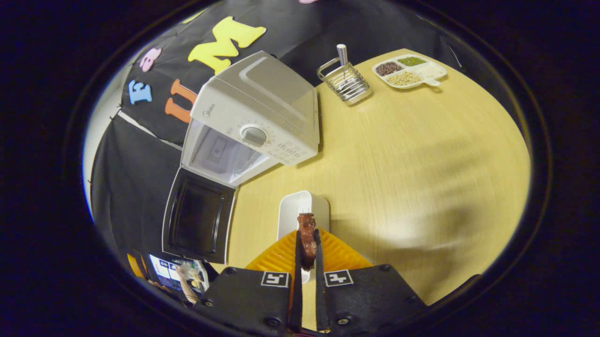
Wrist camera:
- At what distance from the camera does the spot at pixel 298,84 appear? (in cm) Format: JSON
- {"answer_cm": 33.3}
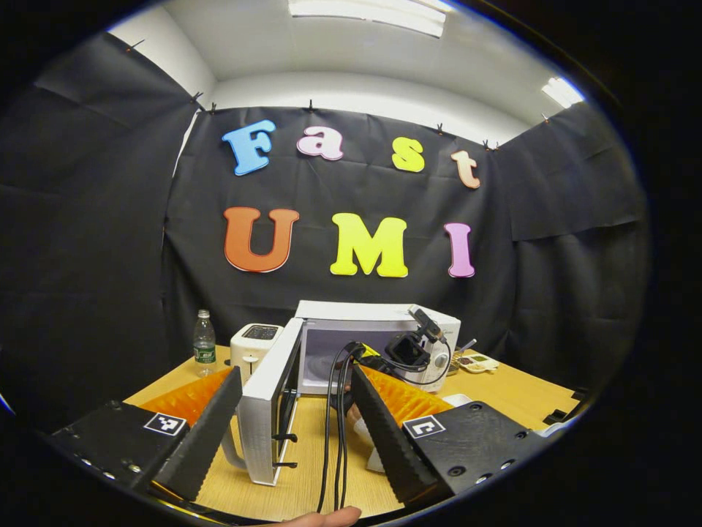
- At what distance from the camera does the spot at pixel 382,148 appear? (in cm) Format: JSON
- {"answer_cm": 105.3}
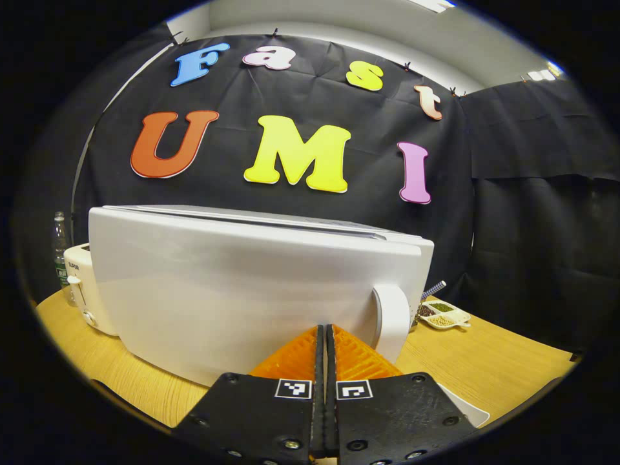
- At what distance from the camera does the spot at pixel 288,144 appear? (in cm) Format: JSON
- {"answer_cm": 64.1}
